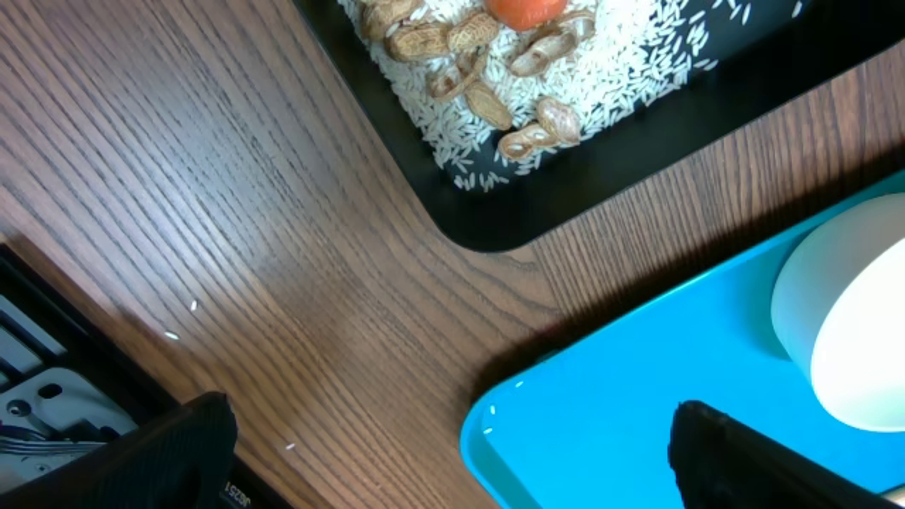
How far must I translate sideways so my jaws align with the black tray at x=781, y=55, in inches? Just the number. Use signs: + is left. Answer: -4.9
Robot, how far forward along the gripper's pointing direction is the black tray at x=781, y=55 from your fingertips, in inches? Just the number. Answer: 4.7
